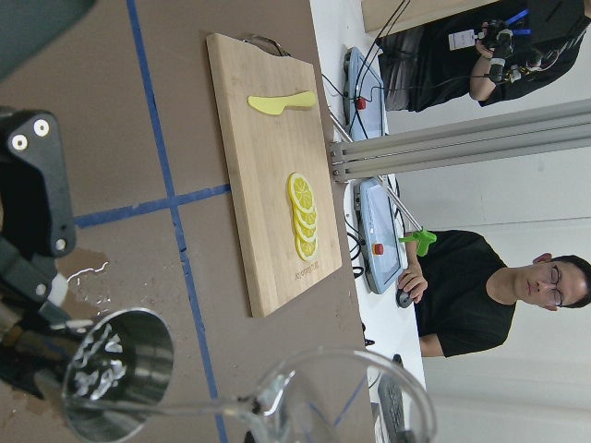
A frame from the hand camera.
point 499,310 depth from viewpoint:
155.1 centimeters
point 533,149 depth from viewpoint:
58.6 centimeters
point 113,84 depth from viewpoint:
37.0 centimeters
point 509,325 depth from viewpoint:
156.2 centimeters
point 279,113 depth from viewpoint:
56.3 centimeters
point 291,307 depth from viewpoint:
59.1 centimeters
